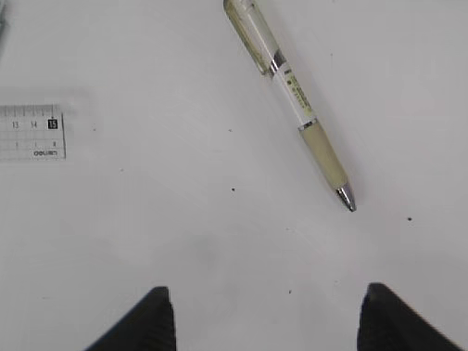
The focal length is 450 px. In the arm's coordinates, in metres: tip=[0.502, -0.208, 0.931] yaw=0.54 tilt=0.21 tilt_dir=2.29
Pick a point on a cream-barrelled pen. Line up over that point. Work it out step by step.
Cream-barrelled pen: at (246, 19)
Spot straight below the gripper: (269, 193)
Offset right in the picture ≈ -0.012 m
Offset up in the picture ≈ 0.091 m
Picture right, in the arm's axes = (cos(yaw), sin(yaw)) = (cos(0.54), sin(0.54)) = (0.858, 0.514)
Picture up, in the arm's axes = (-sin(yaw), cos(yaw)) = (-0.514, 0.858)
Move = offset right × picture right + offset up × picture up = -0.012 × (0.858, 0.514) + 0.091 × (-0.514, 0.858) = (-0.057, 0.072) m
New position = tip + move = (0.502, -0.208) + (-0.057, 0.072) = (0.445, -0.136) m
Length of the move = √((-0.057)² + 0.072²) = 0.092 m
Already lined up (within 0.02 m)? 0.092 ≥ 0.02, so no
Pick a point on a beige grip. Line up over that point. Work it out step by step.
Beige grip: at (315, 136)
Spot straight below the gripper: (269, 193)
Offset right in the picture ≈ 0.025 m
Offset up in the picture ≈ 0.033 m
Picture right, in the arm's axes = (cos(yaw), sin(yaw)) = (cos(0.54), sin(0.54)) = (0.858, 0.514)
Picture up, in the arm's axes = (-sin(yaw), cos(yaw)) = (-0.514, 0.858)
Move = offset right × picture right + offset up × picture up = 0.025 × (0.858, 0.514) + 0.033 × (-0.514, 0.858) = (0.004, 0.041) m
New position = tip + move = (0.502, -0.208) + (0.004, 0.041) = (0.506, -0.167) m
Length of the move = √(0.004² + 0.041²) = 0.041 m
Already lined up (within 0.02 m)? 0.041 ≥ 0.02, so no
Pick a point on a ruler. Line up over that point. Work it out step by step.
Ruler: at (6, 132)
Spot straight below the gripper: (269, 193)
Offset right in the picture ≈ -0.140 m
Offset up in the picture ≈ 0.034 m
Picture right, in the arm's axes = (cos(yaw), sin(yaw)) = (cos(0.54), sin(0.54)) = (0.858, 0.514)
Picture up, in the arm's axes = (-sin(yaw), cos(yaw)) = (-0.514, 0.858)
Move = offset right × picture right + offset up × picture up = -0.140 × (0.858, 0.514) + 0.034 × (-0.514, 0.858) = (-0.138, -0.043) m
New position = tip + move = (0.502, -0.208) + (-0.138, -0.043) = (0.364, -0.251) m
Length of the move = √((-0.138)² + (-0.043)²) = 0.145 m
Already lined up (within 0.02 m)? 0.145 ≥ 0.02, so no
